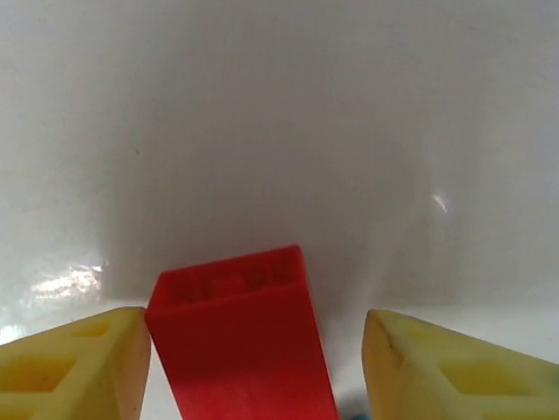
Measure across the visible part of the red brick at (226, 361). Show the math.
Actual size: about 3.1 cm
Edges: (165, 375), (320, 340)
Apparent size = sqrt((320 - 165)^2 + (375 - 340)^2) = 159 px
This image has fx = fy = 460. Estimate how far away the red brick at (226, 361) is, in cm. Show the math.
Depth = focal length * actual size / apparent size = 460 * 3.1 / 159 = 9.0 cm
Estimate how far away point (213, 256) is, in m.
0.099
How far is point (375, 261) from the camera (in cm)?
9.9
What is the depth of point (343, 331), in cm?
10.4
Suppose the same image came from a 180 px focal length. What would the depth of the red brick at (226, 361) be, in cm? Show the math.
Depth = focal length * actual size / apparent size = 180 * 3.1 / 159 = 3.5 cm
